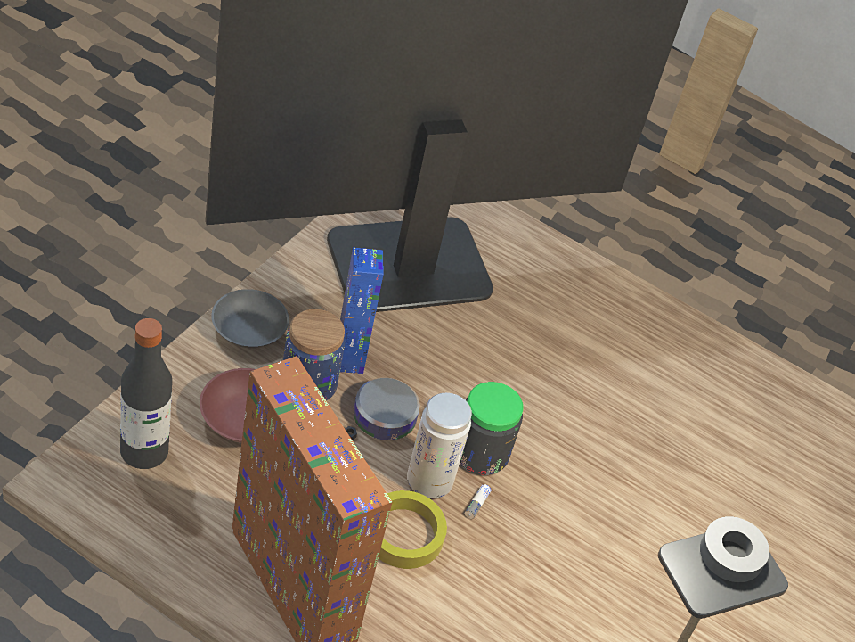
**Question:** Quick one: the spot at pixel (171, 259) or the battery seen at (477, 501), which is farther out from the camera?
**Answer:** The spot at pixel (171, 259).

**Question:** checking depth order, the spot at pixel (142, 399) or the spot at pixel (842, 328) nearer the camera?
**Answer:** The spot at pixel (142, 399).

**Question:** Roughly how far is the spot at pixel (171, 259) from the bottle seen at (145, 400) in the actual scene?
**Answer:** Around 5.2 feet.

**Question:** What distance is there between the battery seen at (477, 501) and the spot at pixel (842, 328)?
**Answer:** Around 6.1 feet.

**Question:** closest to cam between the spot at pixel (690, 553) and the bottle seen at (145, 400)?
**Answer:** The spot at pixel (690, 553).

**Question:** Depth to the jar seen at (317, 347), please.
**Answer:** Around 6.1 feet.

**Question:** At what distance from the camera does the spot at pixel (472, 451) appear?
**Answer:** Around 6.1 feet.

